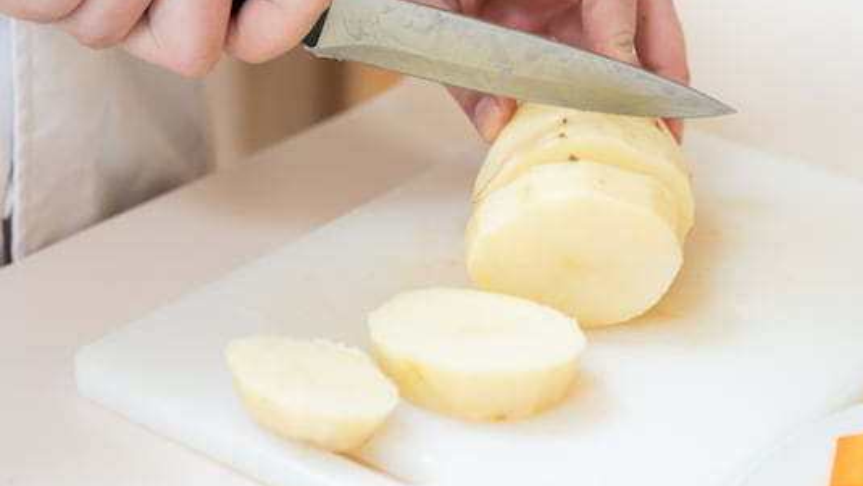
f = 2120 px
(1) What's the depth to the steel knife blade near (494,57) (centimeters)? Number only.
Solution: 67.4
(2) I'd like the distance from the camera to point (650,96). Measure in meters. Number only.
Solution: 0.688
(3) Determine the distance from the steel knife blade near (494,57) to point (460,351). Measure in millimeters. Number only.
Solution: 108
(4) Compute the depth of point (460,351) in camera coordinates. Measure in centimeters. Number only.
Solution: 61.6
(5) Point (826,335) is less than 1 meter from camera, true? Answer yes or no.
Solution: Yes
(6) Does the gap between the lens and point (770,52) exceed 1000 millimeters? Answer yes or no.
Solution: No
